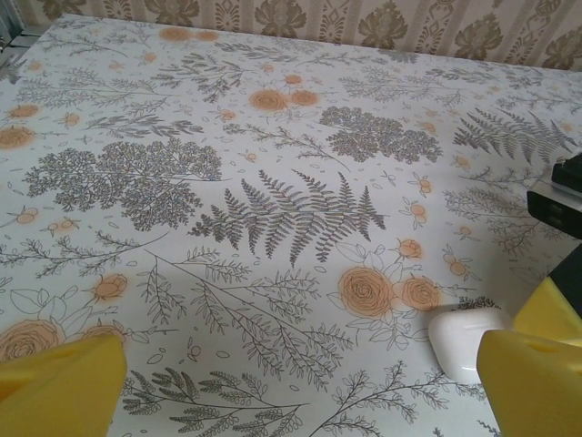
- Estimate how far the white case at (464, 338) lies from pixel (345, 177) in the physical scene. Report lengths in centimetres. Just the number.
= 16.6
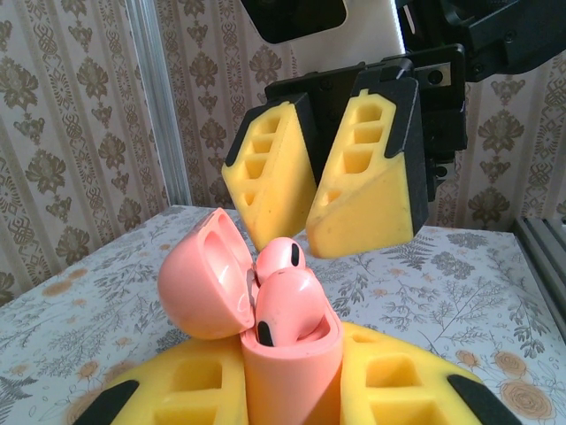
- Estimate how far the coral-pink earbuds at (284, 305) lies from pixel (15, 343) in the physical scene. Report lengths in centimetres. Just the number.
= 50.3
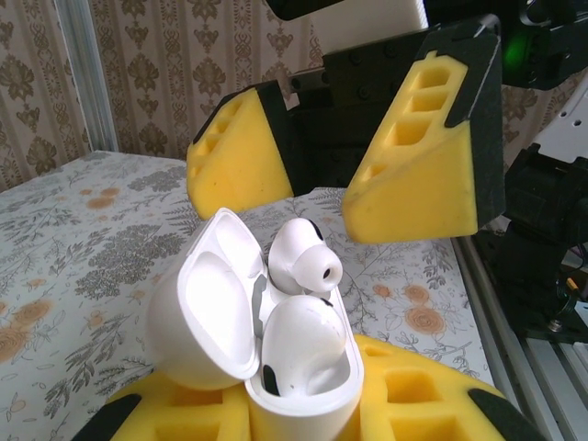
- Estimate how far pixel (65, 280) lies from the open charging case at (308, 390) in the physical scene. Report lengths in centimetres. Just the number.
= 42.5
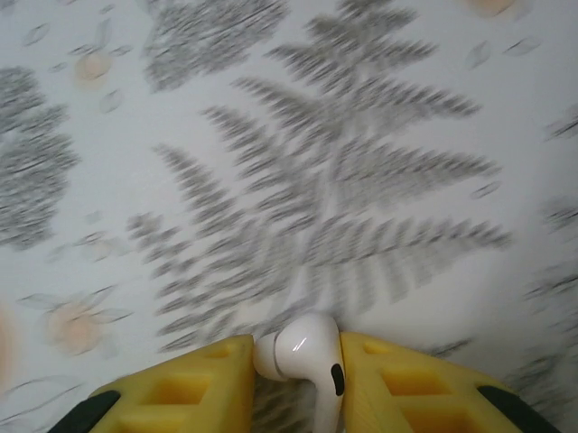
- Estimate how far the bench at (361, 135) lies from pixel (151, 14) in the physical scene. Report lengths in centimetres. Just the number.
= 7.6
